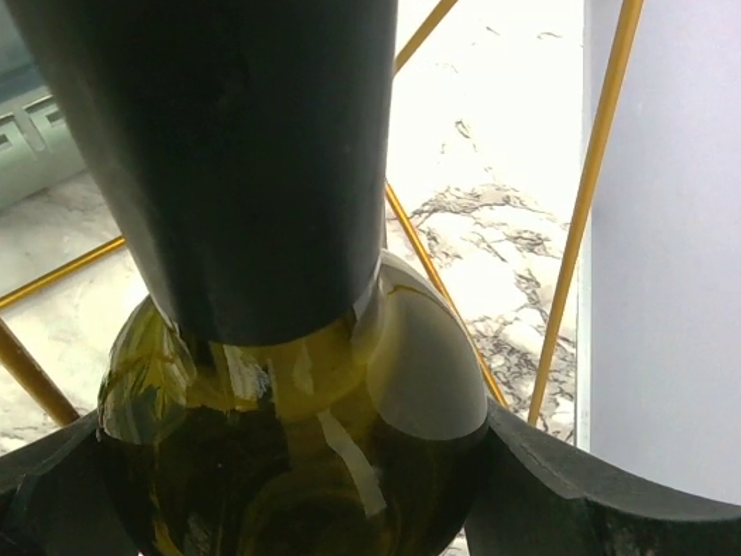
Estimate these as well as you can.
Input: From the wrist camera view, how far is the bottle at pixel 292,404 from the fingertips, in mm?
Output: about 60 mm
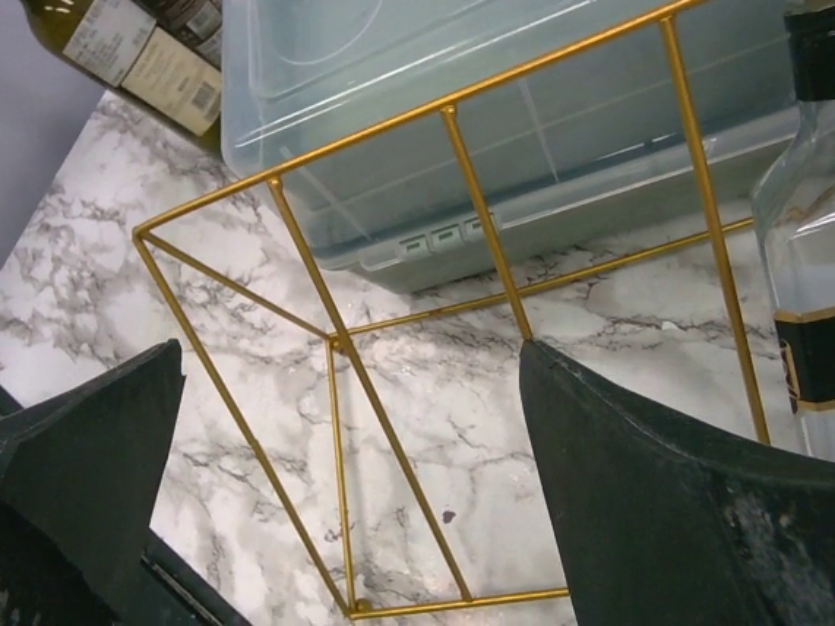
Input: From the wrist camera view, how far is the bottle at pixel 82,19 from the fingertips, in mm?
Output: about 427 mm
